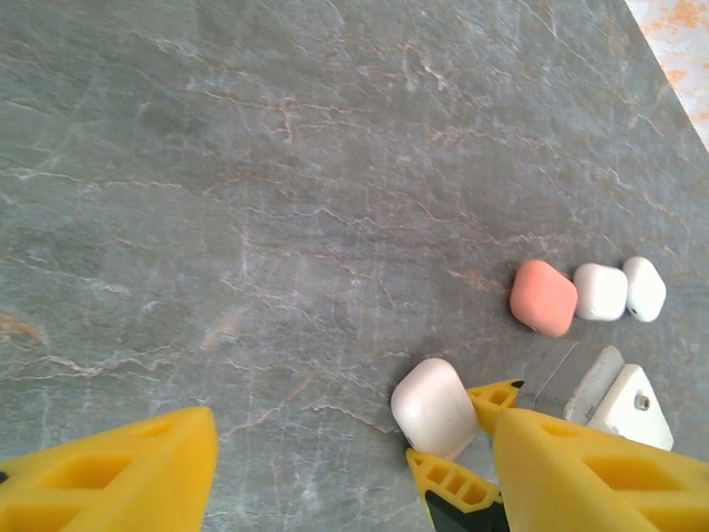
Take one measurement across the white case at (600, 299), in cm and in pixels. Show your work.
Real size ≈ 4.4 cm
Edges: (600, 265), (600, 320)
Size in the image = 320 - 265 = 55 px
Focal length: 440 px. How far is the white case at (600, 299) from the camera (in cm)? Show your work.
Depth = focal length * real size / size in the image = 440 * 4.4 / 55 = 35.2 cm
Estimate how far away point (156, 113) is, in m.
0.176
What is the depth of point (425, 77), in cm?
25.6
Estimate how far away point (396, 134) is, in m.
0.245
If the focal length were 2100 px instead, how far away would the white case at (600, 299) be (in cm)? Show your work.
Depth = focal length * real size / size in the image = 2100 * 4.4 / 55 = 168.0 cm
